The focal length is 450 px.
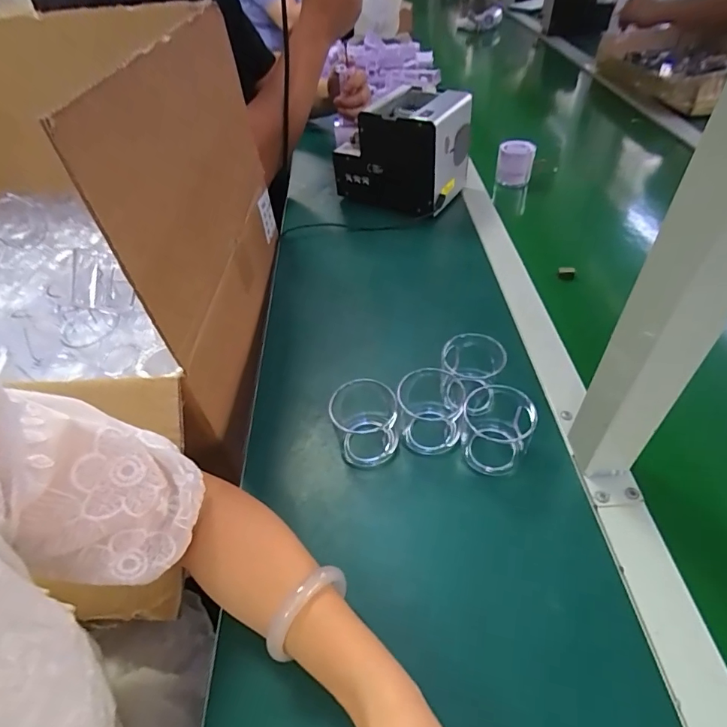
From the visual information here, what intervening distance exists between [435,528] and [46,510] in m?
0.269

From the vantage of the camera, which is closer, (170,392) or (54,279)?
(170,392)

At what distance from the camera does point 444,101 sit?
661mm

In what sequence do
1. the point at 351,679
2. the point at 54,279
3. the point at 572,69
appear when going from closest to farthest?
the point at 351,679, the point at 54,279, the point at 572,69

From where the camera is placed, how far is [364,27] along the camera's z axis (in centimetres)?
137.1

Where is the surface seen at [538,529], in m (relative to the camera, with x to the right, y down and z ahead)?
(0.142, 0.135, 0.364)

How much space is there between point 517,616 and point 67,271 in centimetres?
58.9

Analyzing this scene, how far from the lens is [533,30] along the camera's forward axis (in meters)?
1.523

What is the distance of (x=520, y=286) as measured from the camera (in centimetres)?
57.2

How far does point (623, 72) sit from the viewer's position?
1.034 metres

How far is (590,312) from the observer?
1929 mm

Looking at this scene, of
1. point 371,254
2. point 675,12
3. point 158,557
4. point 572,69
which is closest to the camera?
point 158,557

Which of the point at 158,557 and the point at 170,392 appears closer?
the point at 158,557

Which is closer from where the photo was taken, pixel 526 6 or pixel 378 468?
pixel 378 468

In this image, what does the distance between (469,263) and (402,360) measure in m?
0.157

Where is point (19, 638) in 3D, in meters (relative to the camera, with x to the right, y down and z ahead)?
(-0.152, 0.121, 0.203)

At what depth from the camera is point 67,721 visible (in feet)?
0.701

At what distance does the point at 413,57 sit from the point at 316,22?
2.269 ft

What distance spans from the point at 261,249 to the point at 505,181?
450 mm

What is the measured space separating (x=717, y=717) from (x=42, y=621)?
37.9 centimetres

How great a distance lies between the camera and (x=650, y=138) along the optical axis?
95.7cm

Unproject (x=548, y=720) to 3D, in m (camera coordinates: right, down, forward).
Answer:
(0.120, 0.231, 0.291)

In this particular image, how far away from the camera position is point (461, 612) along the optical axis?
1.116ft
